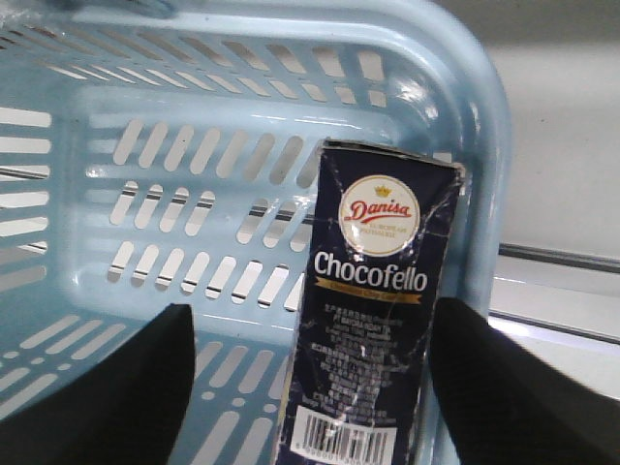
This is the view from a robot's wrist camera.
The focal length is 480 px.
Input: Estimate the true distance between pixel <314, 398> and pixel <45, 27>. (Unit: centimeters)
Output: It comes to 17.9 cm.
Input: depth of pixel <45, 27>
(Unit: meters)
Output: Somewhere near 0.198 m.
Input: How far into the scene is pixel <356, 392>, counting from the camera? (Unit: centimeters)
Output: Roughly 14.5 cm.
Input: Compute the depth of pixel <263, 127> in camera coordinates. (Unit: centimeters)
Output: About 29.4 cm.
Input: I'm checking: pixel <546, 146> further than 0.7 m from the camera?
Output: nope
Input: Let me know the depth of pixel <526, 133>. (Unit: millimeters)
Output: Close to 300 mm.
